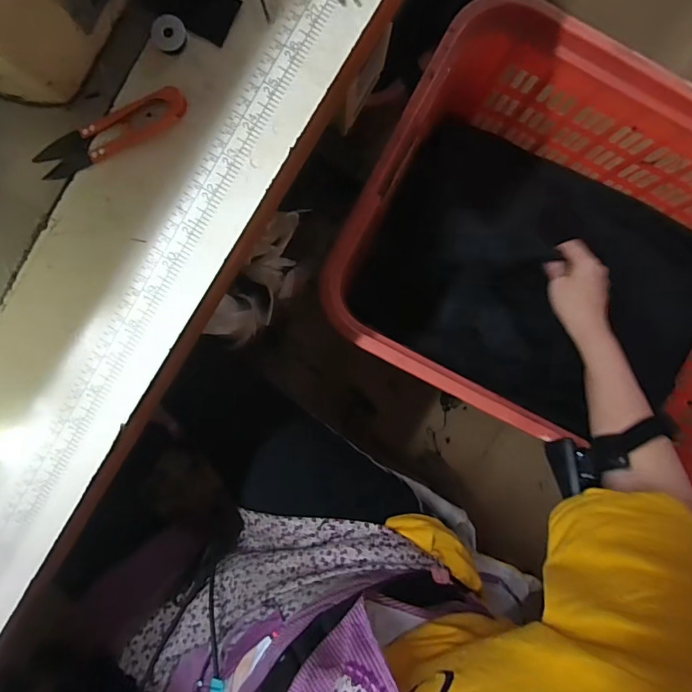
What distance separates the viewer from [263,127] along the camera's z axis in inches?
11.20

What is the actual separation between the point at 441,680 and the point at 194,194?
327 millimetres

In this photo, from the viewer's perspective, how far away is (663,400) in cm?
74.7

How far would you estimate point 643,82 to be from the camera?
532mm

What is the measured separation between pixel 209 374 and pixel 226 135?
0.986 feet

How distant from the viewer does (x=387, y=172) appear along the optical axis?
53.1 cm

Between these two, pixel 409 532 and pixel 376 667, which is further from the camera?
pixel 409 532

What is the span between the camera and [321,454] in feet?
1.66

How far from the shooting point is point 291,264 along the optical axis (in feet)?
1.75

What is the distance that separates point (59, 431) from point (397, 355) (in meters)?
0.35

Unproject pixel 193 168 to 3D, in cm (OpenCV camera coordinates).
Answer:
(-9.6, -11.1, 28.3)

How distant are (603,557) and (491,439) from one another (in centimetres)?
74.4

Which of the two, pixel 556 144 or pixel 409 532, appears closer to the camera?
pixel 409 532

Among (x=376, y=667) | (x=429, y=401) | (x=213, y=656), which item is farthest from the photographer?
(x=429, y=401)

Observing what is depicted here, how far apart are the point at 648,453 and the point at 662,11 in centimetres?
105.9

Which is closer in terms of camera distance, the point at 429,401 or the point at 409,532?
the point at 409,532

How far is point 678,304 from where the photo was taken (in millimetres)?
756

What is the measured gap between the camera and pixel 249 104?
0.928 feet

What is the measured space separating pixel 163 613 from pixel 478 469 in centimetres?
75.4

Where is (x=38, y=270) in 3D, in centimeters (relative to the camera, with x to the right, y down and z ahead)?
(-19.8, -4.8, 28.5)

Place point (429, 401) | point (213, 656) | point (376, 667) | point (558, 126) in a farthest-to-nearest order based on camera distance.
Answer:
point (429, 401)
point (558, 126)
point (213, 656)
point (376, 667)

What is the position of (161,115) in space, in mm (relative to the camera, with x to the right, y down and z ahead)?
(-114, -141, 277)

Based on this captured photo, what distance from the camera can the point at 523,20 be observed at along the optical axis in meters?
0.53
